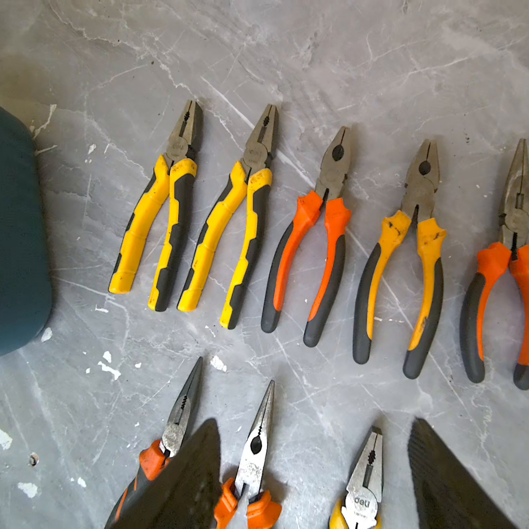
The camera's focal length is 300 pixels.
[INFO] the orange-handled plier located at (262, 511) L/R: Left
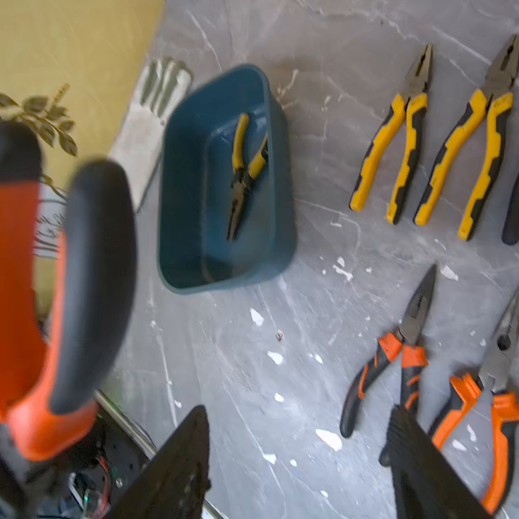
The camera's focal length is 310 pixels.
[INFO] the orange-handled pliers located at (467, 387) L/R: Right
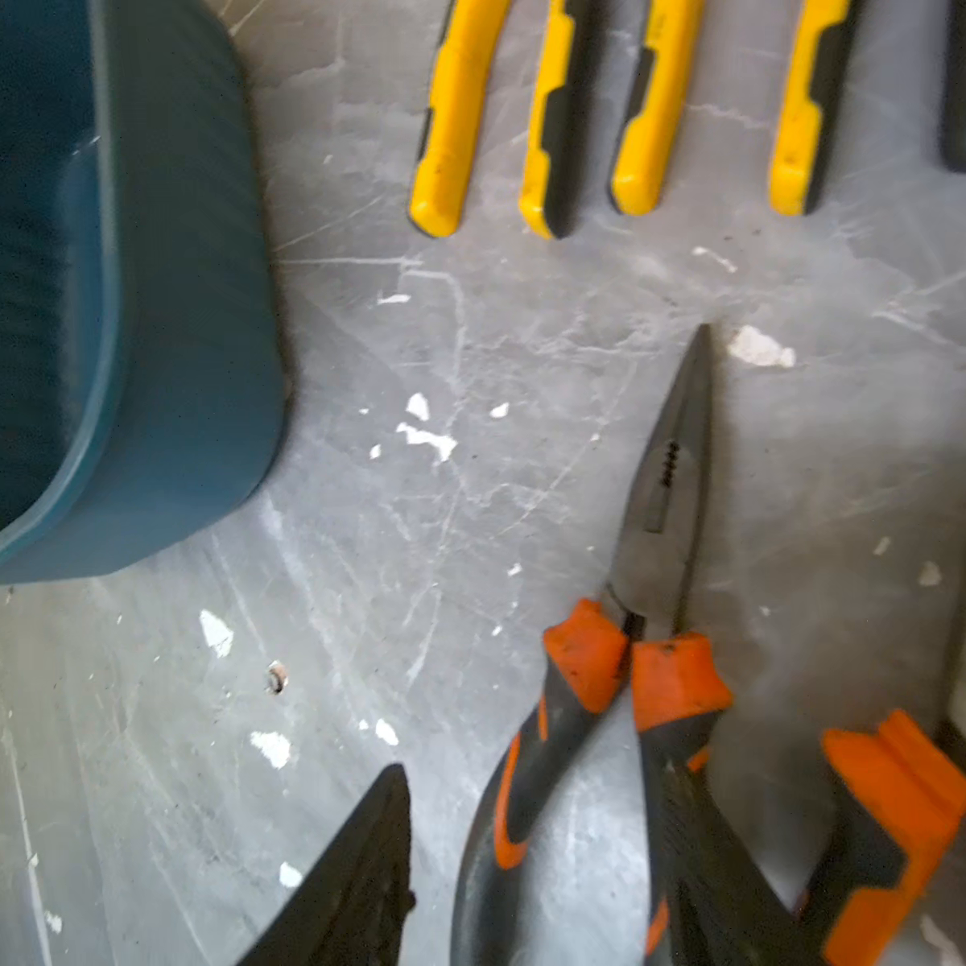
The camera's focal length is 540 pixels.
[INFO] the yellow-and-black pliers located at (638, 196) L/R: Right
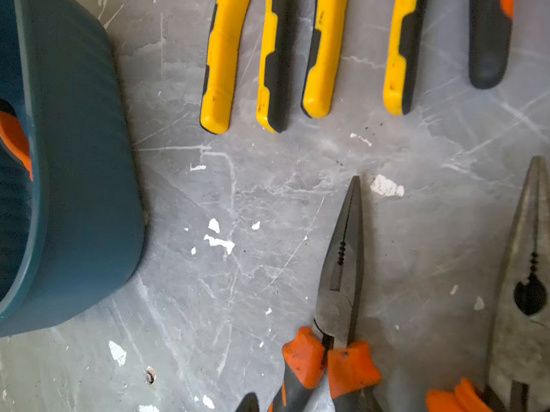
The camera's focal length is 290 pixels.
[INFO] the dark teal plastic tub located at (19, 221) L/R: Left
